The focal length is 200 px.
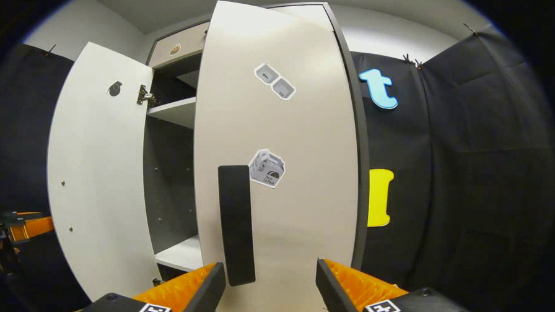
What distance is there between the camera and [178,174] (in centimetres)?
57.5

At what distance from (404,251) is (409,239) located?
3.20 inches

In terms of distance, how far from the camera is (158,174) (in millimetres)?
485

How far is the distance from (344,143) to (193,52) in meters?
0.459

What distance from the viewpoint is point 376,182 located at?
0.884 m

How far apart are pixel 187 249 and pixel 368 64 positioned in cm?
133.6

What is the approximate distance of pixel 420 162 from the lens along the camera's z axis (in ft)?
2.751

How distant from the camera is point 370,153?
0.906m

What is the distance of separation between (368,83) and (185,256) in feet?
3.922

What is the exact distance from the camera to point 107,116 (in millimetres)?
310

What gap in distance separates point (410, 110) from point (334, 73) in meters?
0.816

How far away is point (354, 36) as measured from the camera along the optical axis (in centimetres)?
105.2

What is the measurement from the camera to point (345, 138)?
33.3 centimetres

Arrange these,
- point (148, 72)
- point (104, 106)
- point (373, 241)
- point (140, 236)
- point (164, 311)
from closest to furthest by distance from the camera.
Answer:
1. point (164, 311)
2. point (104, 106)
3. point (140, 236)
4. point (148, 72)
5. point (373, 241)

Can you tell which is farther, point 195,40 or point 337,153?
point 195,40

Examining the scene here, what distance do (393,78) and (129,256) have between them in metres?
1.429

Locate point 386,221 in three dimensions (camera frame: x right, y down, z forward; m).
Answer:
(0.560, 0.359, 0.848)

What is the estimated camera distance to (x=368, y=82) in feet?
3.113

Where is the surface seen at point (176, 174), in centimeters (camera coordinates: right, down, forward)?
(-31.9, 6.2, 56.5)

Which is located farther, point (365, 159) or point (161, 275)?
point (161, 275)

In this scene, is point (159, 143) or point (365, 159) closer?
point (365, 159)

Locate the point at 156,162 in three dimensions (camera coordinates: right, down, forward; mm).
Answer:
(-336, 13, 478)

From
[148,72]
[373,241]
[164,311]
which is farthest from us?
[373,241]
